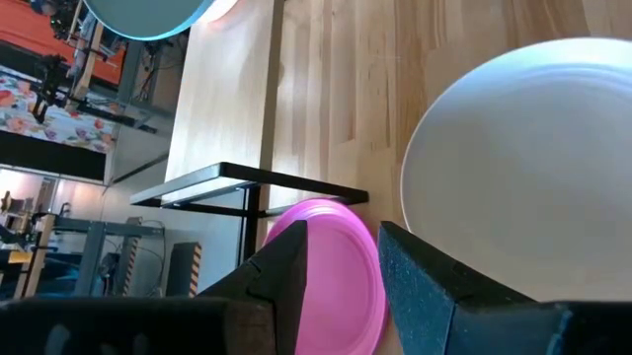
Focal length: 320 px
Give the straight-line distance between the cream plate located at (x=533, y=168) and the tool tip. Reply in plain English.

Distance from the claw tips to the cream plate located at (x=533, y=168) is estimated at 21.0 centimetres.

Along the gripper frame's vertical axis, how far is the magenta plate located at (x=336, y=271) from where the gripper points? Reply in plain English.

In the eye-in-hand camera, the up/down gap between the gripper's aim and the magenta plate located at (x=336, y=271) is 16.3 centimetres down.

How far ahead, along the approach direction, is the magenta plate located at (x=336, y=271) from the gripper fingers? Reply in plain English.

The magenta plate located at (x=336, y=271) lies ahead of the gripper tips, along the gripper axis, by 20.5 centimetres.

